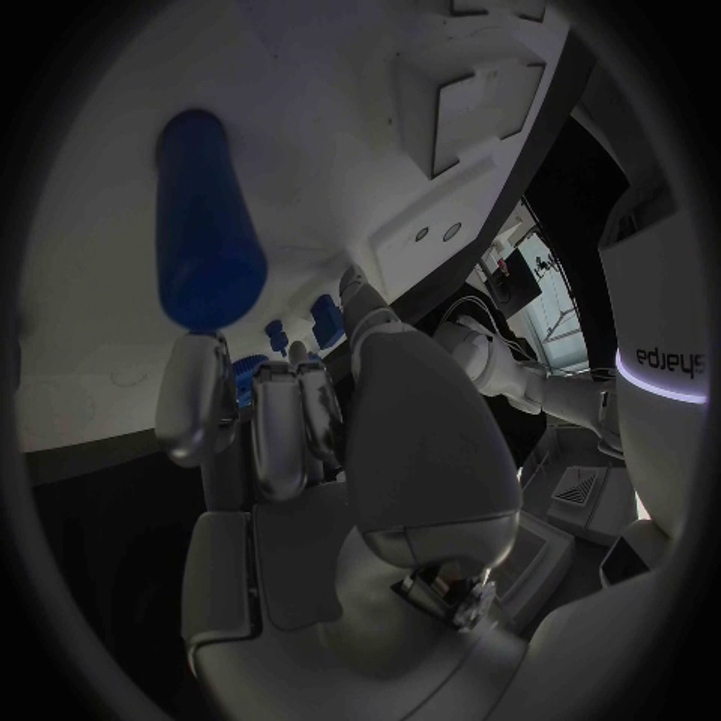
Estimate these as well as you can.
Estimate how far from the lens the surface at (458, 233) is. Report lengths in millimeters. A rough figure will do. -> 188 millimetres
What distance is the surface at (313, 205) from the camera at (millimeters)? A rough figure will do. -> 79 millimetres
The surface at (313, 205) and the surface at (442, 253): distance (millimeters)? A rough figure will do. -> 187 millimetres
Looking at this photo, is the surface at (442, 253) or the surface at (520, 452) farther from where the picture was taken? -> the surface at (520, 452)
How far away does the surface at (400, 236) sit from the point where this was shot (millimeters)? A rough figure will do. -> 133 millimetres
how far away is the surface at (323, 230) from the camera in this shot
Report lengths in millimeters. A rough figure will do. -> 98 millimetres
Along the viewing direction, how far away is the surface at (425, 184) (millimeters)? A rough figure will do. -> 106 millimetres
